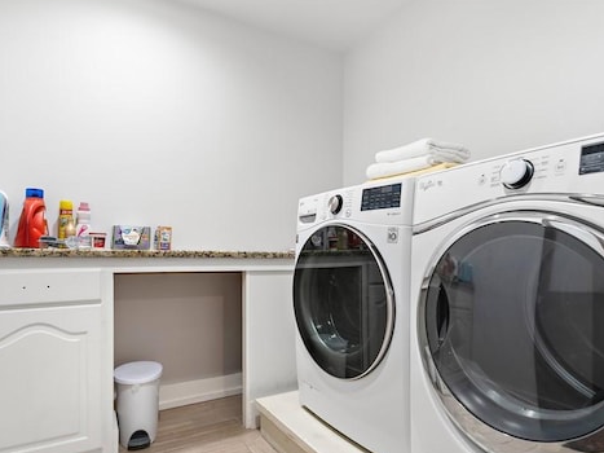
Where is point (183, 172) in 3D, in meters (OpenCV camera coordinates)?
(-0.69, -0.31, 2.08)

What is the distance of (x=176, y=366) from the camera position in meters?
2.02

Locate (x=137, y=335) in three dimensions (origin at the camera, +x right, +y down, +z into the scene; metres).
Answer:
(-0.90, 0.60, 1.92)

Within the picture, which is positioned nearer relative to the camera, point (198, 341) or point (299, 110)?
point (198, 341)

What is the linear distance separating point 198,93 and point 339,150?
1083mm

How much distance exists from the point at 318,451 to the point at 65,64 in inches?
82.9

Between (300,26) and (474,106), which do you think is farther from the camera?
(300,26)

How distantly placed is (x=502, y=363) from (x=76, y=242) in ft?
5.81

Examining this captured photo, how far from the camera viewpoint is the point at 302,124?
255cm

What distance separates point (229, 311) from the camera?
2224 mm

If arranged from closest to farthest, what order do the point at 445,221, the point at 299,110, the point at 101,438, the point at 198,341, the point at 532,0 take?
the point at 445,221 < the point at 101,438 < the point at 532,0 < the point at 198,341 < the point at 299,110

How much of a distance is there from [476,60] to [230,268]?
1579 mm

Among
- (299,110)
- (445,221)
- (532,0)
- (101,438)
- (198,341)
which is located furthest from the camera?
(299,110)

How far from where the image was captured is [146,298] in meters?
1.96

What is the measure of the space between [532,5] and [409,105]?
2.32 ft

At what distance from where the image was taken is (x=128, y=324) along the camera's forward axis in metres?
1.90

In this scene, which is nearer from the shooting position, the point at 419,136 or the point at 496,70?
the point at 496,70

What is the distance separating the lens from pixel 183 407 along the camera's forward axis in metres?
1.98

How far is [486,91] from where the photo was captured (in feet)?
5.88

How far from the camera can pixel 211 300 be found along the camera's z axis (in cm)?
216

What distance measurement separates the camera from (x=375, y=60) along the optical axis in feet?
8.09

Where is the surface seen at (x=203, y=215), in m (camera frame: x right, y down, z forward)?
(-0.59, -0.06, 2.13)

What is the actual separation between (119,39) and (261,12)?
0.86 metres
